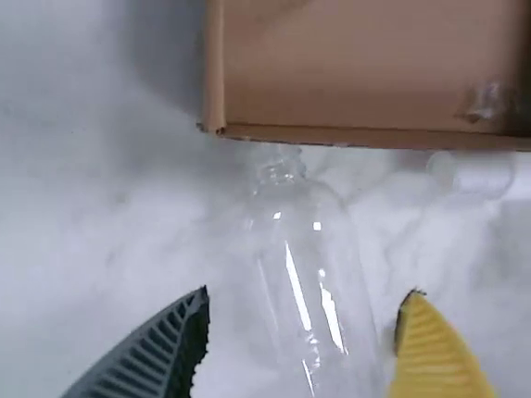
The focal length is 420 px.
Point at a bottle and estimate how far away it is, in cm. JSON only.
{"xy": [301, 230], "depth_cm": 17.9}
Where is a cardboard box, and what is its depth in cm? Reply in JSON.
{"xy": [367, 73], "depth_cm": 16.5}
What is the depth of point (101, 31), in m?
0.155
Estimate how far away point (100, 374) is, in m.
0.087
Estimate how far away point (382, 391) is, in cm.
20.3
